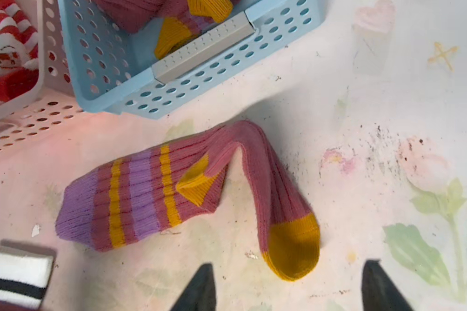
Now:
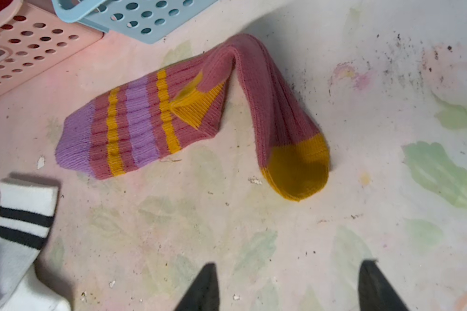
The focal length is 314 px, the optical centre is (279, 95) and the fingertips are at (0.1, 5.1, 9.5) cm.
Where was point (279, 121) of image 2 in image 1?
[276, 201]
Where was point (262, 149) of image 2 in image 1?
[261, 230]
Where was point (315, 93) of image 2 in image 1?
[307, 174]
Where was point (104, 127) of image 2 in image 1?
[107, 199]
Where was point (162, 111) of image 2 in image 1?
[164, 185]
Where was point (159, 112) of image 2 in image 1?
[162, 186]
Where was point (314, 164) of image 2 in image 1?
[306, 242]
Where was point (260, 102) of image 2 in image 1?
[260, 184]
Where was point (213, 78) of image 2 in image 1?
[218, 162]
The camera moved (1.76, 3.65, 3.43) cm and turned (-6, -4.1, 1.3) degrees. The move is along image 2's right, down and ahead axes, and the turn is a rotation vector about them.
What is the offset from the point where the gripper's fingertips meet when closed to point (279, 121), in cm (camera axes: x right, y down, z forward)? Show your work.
In image 1: (276, 201)
Lens distortion: small, but non-square pixels can throw off triangulation
Depth by eye: about 22.9 cm
Right of the camera = (x - centre x) * depth / focal length = (279 - 279) * 22.9 / 314 = 0.0 cm
Down from the camera = (y - centre y) * depth / focal length = (121 - 95) * 22.9 / 314 = 1.9 cm
Offset = (right, down, depth) - fingertips = (0.0, 1.9, 22.9) - (0.1, 5.1, 9.5) = (-0.1, -3.2, 13.4) cm
Between the fingers? no
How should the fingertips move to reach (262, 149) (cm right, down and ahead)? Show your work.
In image 1: (261, 230)
Lens distortion: small, but non-square pixels can throw off triangulation
Depth by eye: about 19.2 cm
Right of the camera: about -1.0 cm
Down from the camera: about 3.1 cm
Offset = (right, down, depth) - fingertips = (-1.0, 3.1, 19.2) - (0.1, 5.1, 9.5) = (-1.1, -2.0, 9.7) cm
Between the fingers? no
